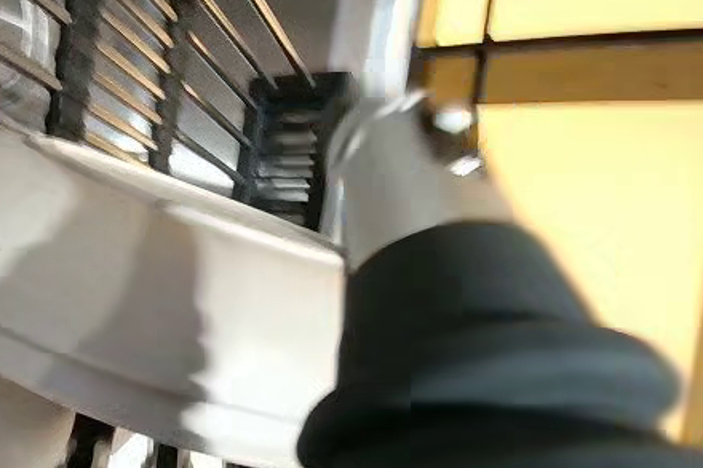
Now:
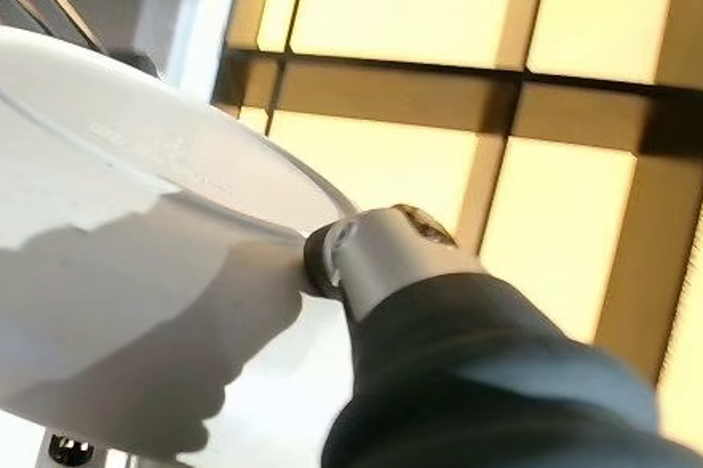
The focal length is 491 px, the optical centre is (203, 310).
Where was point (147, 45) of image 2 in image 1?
[343, 60]
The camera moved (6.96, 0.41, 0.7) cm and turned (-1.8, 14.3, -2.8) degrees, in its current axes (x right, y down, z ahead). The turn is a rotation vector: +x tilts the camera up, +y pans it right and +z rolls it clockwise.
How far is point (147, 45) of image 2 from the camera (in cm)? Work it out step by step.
In image 1: (343, 60)
Lens distortion: small
Corrected for the turn = (343, 60) rotated by (1.8, -14.3, 2.8) degrees = (230, 55)
Shift in x = 230 - 147 = 83 px
Pixels from centre = 230 - 203 = 27 px
Depth = (focal length * move right - pixels from centre * move ahead) / shift = (491 * 6.96 - 27 * 0.7) / 83 = (3417.36 - 18.9) / 83 = 3398.46 / 83 = 40.9 cm
